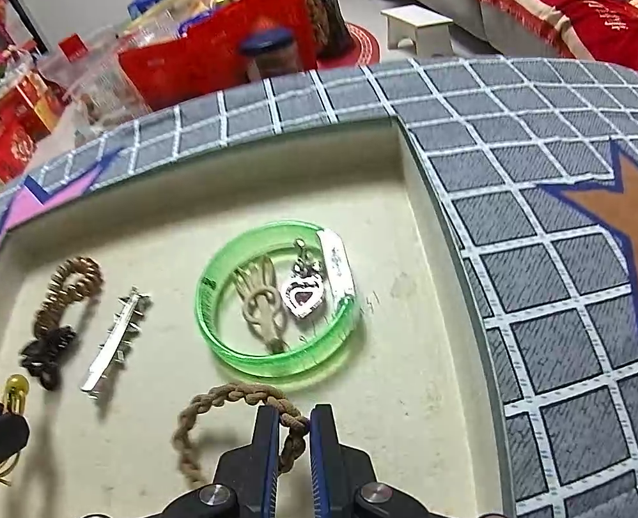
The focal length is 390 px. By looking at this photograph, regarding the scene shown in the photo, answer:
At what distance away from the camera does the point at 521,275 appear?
170 millimetres

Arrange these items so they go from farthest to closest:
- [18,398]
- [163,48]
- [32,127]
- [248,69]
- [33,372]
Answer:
[32,127] → [248,69] → [163,48] → [33,372] → [18,398]

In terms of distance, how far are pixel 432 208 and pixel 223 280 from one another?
0.10 metres

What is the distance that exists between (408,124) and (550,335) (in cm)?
17.2

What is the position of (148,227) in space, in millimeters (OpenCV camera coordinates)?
(-107, -22, 233)

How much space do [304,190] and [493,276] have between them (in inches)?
4.46

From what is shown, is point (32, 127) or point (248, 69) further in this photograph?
point (32, 127)

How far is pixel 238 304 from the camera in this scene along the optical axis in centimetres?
18.4

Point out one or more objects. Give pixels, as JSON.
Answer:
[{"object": "braided tan hair tie", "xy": [231, 393]}]

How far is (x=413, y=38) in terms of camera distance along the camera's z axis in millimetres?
1353

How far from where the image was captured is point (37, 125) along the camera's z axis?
186.3 cm

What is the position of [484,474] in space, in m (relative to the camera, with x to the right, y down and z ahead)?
(0.059, 0.071, 0.111)

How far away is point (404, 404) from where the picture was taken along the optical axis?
0.467ft

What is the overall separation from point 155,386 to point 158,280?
0.06 meters

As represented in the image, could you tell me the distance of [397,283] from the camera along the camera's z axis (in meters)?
0.18

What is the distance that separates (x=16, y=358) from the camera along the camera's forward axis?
0.641ft

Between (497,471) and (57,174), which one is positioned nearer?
(497,471)

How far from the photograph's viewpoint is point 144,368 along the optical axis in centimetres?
17.1
